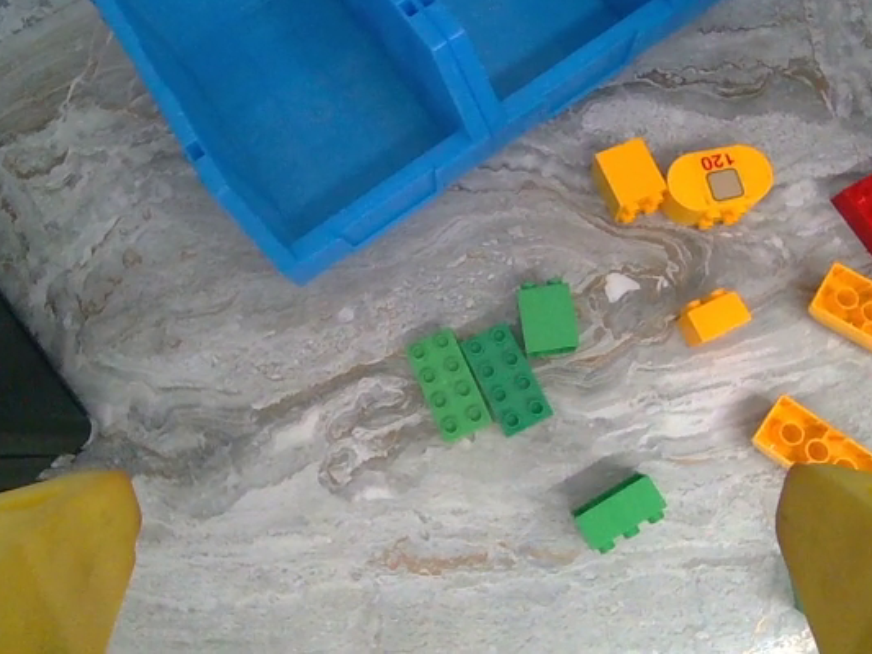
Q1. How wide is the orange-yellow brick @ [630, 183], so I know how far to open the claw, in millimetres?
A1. 37 millimetres

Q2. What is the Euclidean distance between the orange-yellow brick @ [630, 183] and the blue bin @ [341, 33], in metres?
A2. 0.246 metres

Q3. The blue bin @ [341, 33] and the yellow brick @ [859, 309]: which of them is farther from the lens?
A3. The blue bin

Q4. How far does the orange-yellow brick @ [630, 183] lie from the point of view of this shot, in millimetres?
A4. 400 millimetres

